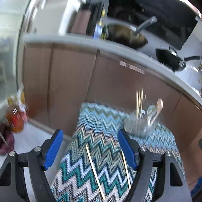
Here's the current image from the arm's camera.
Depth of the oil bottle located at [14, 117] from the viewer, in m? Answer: 0.524 m
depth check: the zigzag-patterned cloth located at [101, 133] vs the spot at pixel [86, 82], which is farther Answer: the spot at pixel [86, 82]
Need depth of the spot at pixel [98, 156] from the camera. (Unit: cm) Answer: 27.5 cm
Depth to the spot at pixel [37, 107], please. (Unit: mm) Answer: 643 mm
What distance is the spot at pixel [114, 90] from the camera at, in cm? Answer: 50.4 cm
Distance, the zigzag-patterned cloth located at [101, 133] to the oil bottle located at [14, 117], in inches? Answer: 28.3 in
